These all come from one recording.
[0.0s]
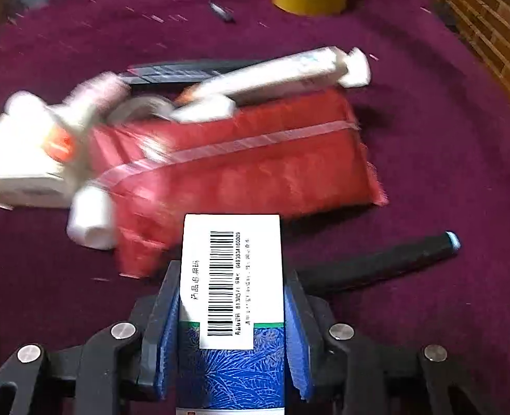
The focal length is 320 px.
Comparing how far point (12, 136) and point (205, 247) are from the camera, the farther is point (12, 136).
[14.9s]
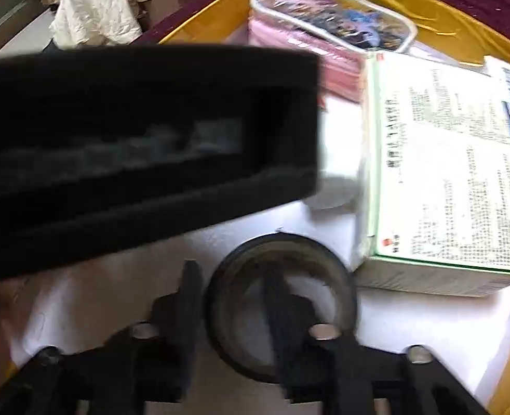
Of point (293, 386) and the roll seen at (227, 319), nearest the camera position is point (293, 386).
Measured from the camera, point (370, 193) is 9.6 cm away.
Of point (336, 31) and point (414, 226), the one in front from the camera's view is point (414, 226).
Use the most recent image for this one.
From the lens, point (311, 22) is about 14.7 cm away.
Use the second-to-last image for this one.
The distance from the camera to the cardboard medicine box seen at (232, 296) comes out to 9.5 cm.
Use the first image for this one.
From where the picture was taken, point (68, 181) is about 17.9 cm away.
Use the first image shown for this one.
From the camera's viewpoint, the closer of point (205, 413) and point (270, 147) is point (205, 413).
